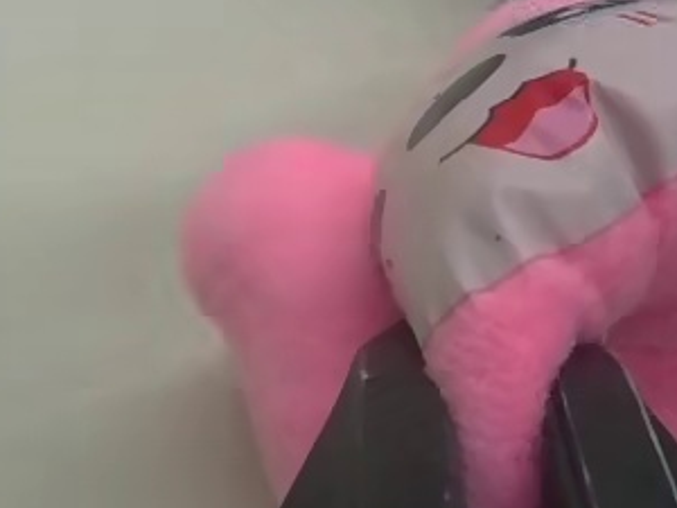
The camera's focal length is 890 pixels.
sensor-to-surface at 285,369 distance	4.0 inches
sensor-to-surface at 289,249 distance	4.3 inches
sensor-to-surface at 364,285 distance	4.0 inches
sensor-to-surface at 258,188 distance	4.6 inches
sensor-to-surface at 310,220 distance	4.3 inches
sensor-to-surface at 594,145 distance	3.1 inches
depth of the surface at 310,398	3.8 inches
